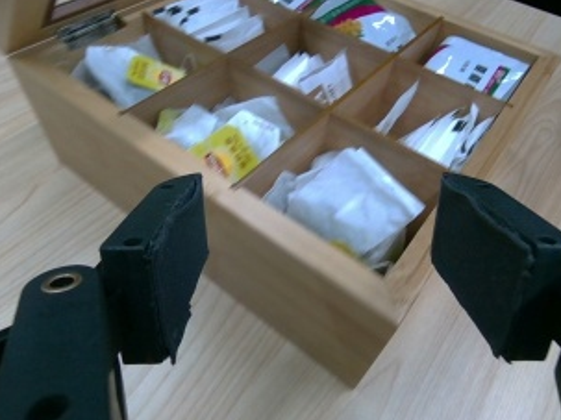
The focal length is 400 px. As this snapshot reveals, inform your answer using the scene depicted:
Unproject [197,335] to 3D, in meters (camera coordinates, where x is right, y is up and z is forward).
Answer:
(-0.041, -0.062, 0.198)

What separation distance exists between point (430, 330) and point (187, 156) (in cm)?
14.9

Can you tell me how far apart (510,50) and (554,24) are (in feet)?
0.905

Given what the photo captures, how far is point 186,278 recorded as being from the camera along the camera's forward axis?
0.284ft

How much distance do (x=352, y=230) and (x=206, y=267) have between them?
86 mm

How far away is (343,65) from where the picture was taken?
245mm

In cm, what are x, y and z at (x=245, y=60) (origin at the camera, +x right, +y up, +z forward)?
(-2.0, 8.7, 23.3)

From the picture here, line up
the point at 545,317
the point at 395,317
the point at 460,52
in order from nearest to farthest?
the point at 545,317 → the point at 395,317 → the point at 460,52

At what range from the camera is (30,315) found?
0.063 m

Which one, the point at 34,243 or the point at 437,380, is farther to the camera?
the point at 34,243

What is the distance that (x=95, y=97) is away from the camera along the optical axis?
0.189m

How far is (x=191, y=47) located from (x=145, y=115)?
6.5 cm

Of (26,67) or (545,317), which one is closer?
(545,317)

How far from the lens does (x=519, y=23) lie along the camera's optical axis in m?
0.441

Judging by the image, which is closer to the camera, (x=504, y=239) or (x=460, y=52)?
(x=504, y=239)

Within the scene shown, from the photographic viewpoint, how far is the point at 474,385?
189 mm

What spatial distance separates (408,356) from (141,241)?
16.5 cm

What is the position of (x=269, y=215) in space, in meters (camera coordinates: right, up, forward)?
(-0.004, -0.002, 0.152)

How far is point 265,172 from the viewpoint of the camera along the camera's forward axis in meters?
0.174

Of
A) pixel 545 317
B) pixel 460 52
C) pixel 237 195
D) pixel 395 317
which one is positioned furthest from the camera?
pixel 460 52

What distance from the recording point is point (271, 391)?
0.183 meters

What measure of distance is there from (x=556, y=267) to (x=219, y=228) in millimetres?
125

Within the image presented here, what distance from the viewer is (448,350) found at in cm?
19.9
